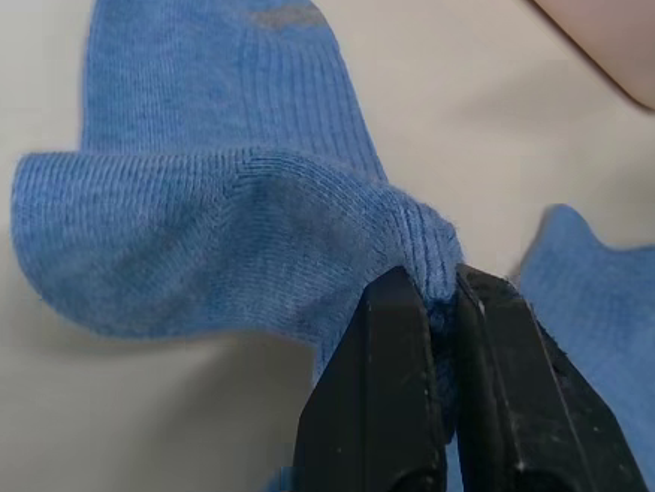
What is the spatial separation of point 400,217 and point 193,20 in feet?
0.374

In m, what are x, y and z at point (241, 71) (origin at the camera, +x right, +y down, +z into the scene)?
(-0.025, -0.050, 0.173)

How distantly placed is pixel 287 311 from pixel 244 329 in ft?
0.036

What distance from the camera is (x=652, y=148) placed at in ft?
0.950

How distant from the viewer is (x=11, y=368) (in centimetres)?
11.9

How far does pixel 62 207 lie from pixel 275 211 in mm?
41

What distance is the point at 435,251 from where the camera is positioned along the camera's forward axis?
3.55 inches

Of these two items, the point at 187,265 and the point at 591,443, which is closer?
the point at 591,443

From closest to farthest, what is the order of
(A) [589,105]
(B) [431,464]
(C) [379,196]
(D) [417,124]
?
(B) [431,464]
(C) [379,196]
(D) [417,124]
(A) [589,105]

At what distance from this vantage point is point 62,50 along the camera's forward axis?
170 mm

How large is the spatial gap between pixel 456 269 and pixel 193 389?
6.7cm

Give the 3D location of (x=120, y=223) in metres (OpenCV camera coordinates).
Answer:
(-0.040, -0.005, 0.120)

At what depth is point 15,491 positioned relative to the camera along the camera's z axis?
11.0 centimetres

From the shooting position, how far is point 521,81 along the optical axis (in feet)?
0.898

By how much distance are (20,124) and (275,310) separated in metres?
0.081

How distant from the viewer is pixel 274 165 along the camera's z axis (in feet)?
0.389

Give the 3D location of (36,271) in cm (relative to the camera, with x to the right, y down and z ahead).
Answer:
(-5.6, 0.5, 11.9)

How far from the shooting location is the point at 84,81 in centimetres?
16.0

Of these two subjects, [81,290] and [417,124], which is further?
[417,124]

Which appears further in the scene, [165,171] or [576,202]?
[576,202]

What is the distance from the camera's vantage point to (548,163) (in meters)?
0.241

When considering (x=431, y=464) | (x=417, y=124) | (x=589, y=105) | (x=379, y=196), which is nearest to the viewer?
(x=431, y=464)

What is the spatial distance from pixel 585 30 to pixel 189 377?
284 millimetres
